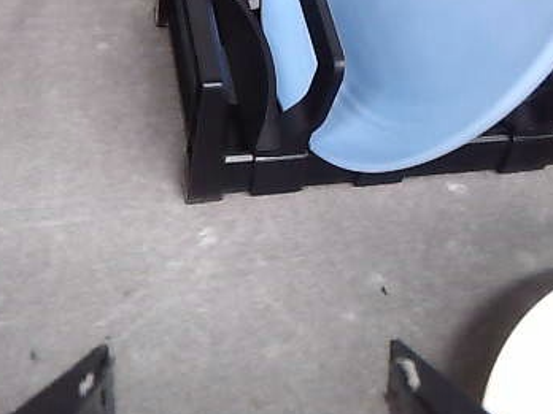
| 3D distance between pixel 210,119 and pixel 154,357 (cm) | 9.6 |
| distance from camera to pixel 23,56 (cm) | 34.8 |
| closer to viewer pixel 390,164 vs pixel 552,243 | pixel 390,164 |
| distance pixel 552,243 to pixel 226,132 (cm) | 16.7 |
